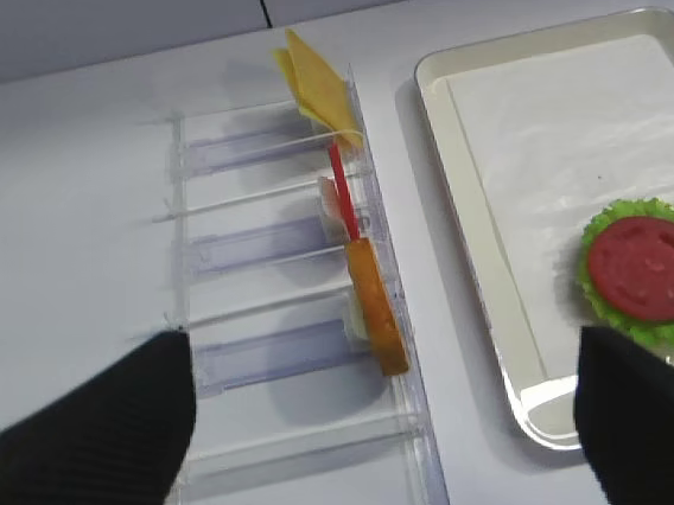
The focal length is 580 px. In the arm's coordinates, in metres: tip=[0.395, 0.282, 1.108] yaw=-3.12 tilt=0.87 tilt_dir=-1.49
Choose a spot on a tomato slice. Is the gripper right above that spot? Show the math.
Tomato slice: at (649, 267)
Going straight down, the gripper lands at: (415, 494)
Error right in the image ≈ 0.172 m
Error up in the image ≈ 0.141 m
Image right, in the arm's axes = (cos(yaw), sin(yaw)) = (cos(-3.12), sin(-3.12)) = (-1.000, -0.022)
Image up, in the arm's axes = (-sin(yaw), cos(yaw)) = (0.022, -1.000)
Move = error right * image right + error up * image up = 0.172 * (-1.000, -0.022) + 0.141 * (0.022, -1.000) = (-0.169, -0.145) m
Target = tip + move = (0.395, 0.282) + (-0.169, -0.145) = (0.226, 0.137) m
Distance to move = sqrt((-0.169)^2 + (-0.145)^2) = 0.223 m
Lined up (within 0.02 m)? 0.223 >= 0.02, so no
